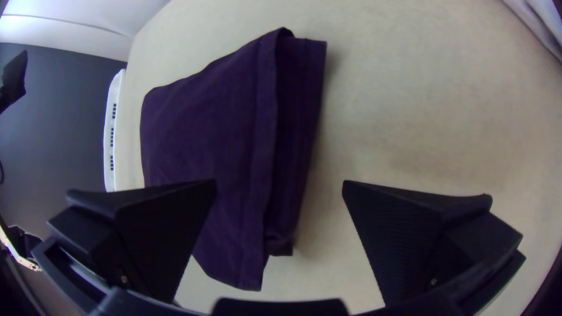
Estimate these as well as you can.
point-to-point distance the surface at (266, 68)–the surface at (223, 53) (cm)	12.4
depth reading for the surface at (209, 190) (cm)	10.0
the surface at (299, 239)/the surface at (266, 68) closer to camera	surface at (266, 68)
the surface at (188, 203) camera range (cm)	7.7
